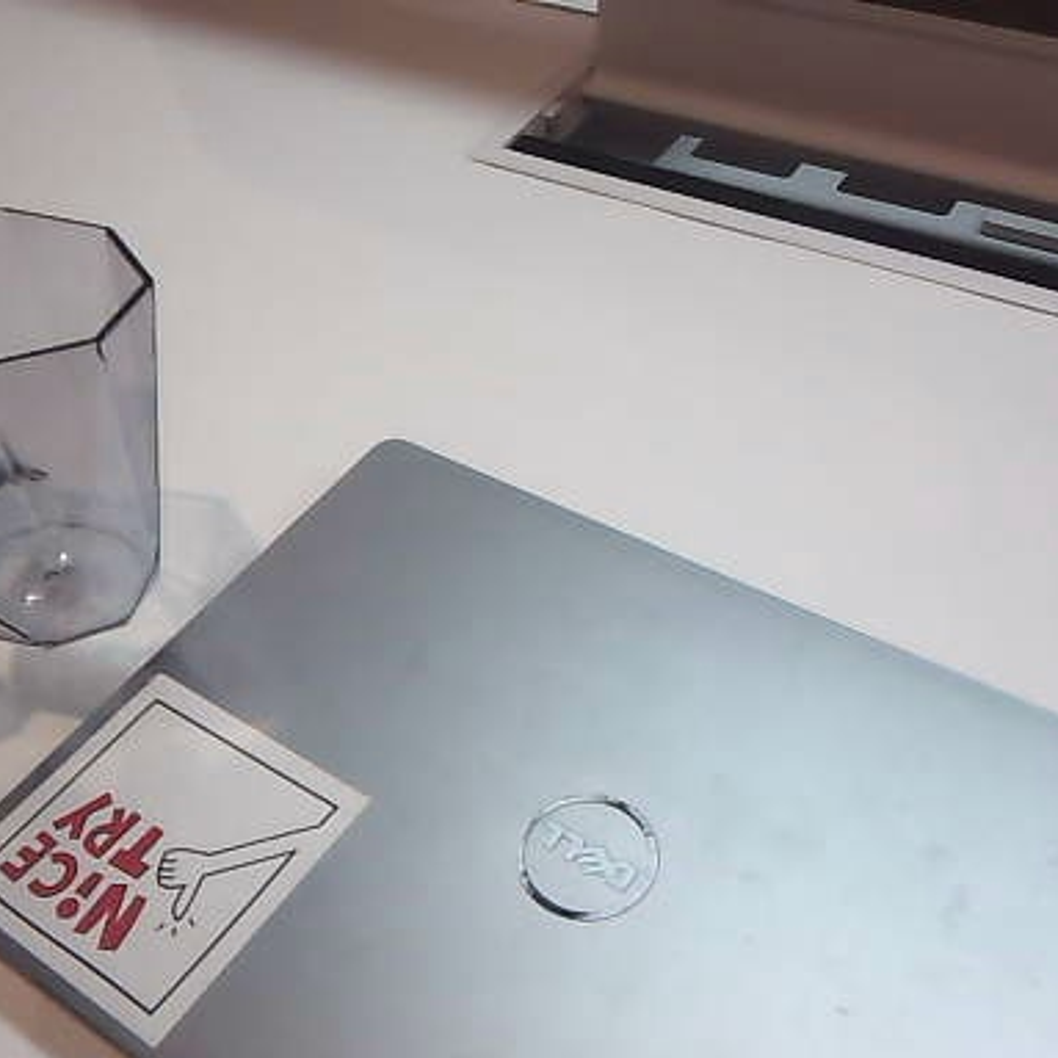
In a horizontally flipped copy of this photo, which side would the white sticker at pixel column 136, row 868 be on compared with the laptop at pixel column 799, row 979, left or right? Right.
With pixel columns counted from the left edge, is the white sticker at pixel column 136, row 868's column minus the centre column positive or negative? Negative.
